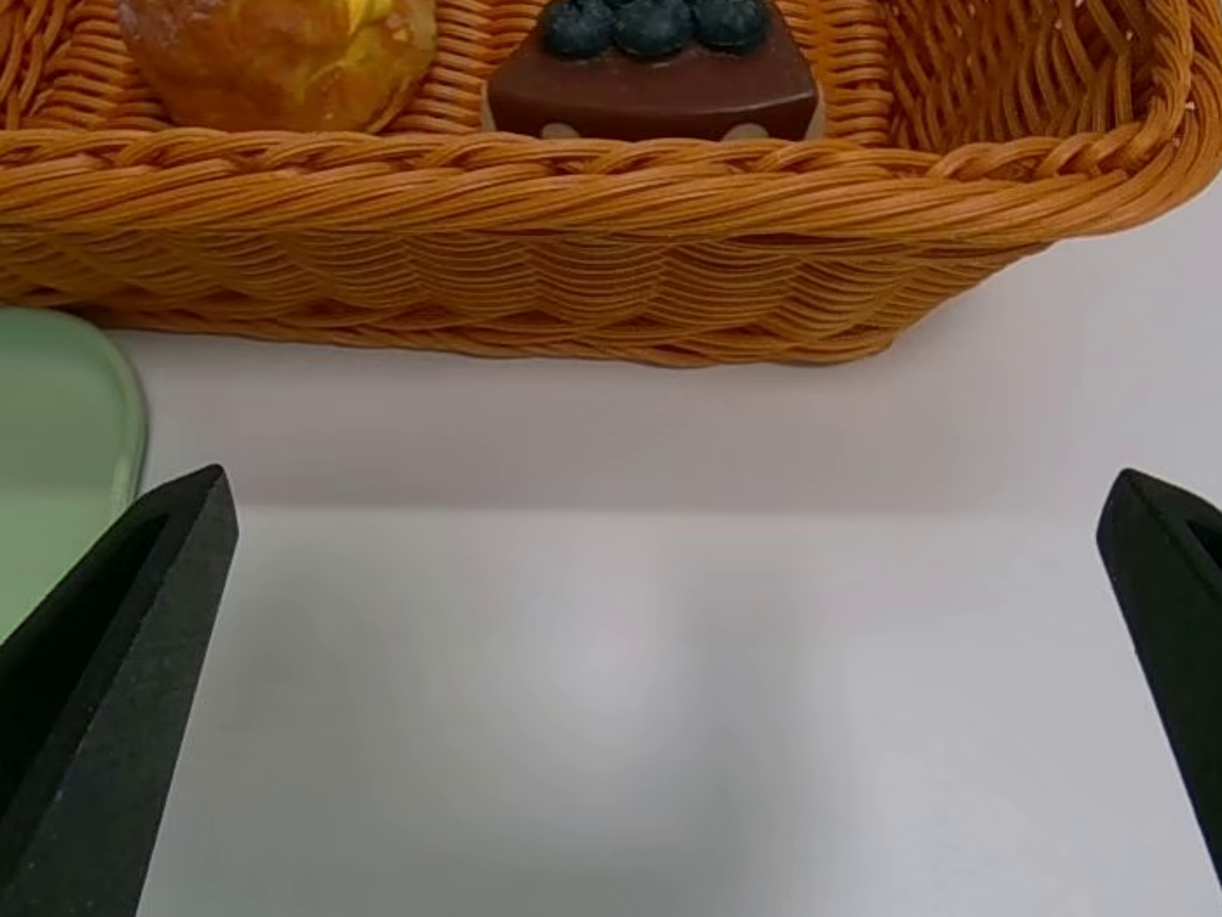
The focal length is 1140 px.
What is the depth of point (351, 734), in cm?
23.4
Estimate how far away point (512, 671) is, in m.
0.24
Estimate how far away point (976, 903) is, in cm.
21.7
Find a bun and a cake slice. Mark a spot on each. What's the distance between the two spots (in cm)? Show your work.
Bun: at (278, 9), depth ≈ 24.6 cm
Cake slice: at (655, 68), depth ≈ 23.3 cm
Offset across the image ≈ 8.3 cm
Depth offset = 24.6 - 23.3 = 1.3 cm
Distance = sqrt(offset across the image^2 + depth offset^2) = sqrt(8.3^2 + 1.3^2) = 8.4 cm
